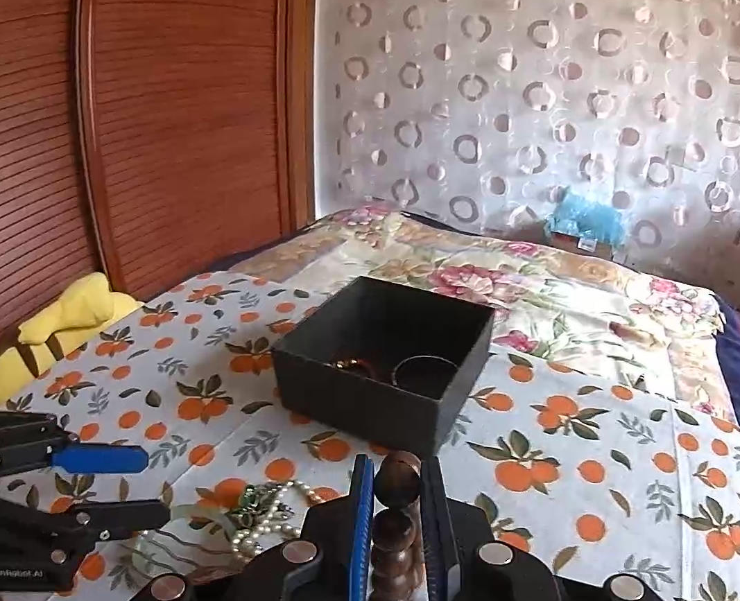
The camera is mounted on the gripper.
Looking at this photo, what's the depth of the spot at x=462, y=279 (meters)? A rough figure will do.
Around 1.22 m.
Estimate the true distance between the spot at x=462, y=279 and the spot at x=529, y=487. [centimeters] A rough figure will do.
Roughly 100 cm.
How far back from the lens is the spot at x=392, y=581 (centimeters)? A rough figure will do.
Estimated at 11 cm.
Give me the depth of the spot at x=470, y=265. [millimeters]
Close to 1296 mm.
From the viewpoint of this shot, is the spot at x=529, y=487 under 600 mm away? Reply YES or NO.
YES
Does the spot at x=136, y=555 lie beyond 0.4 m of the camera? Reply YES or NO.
NO
